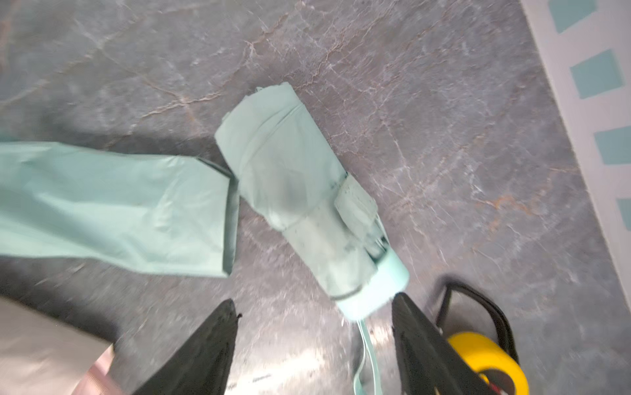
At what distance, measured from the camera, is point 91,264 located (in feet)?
0.602

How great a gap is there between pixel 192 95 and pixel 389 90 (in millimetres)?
164

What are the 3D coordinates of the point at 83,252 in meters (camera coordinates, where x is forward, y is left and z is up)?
(0.158, 0.163, -0.041)

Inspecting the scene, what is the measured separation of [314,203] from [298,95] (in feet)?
0.307

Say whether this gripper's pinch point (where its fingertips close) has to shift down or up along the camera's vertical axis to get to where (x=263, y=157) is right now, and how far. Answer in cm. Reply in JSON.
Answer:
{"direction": "up", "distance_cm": 7.1}

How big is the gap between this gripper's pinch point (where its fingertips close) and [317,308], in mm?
96

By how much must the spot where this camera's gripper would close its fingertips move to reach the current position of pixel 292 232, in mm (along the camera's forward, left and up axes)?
(51, 13, 26)

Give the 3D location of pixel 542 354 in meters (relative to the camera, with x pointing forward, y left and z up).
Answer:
(0.181, -0.191, -0.125)

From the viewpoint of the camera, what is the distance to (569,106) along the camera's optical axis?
0.185 meters

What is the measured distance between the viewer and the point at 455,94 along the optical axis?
0.602 ft

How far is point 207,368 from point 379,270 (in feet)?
0.347

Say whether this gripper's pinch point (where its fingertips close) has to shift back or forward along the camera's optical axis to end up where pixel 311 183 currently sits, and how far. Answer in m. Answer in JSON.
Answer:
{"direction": "forward", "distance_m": 0.044}

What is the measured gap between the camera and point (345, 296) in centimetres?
14.7

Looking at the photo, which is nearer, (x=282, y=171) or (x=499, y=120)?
(x=282, y=171)

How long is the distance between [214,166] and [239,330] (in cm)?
12.7

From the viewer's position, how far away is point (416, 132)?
0.183 meters

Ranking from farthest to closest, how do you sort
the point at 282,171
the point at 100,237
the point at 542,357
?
1. the point at 542,357
2. the point at 100,237
3. the point at 282,171

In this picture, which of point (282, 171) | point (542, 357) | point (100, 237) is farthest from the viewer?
point (542, 357)

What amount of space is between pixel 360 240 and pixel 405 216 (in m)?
0.063

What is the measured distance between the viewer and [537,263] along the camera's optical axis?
182mm

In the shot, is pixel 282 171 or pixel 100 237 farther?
pixel 100 237

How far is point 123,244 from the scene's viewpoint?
16.1cm

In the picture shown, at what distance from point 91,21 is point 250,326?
0.888 feet

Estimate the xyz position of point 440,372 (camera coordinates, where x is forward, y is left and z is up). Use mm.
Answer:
(66, -39, -50)

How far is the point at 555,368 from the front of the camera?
0.593 feet

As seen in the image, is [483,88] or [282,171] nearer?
[282,171]

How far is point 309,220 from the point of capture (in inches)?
5.51
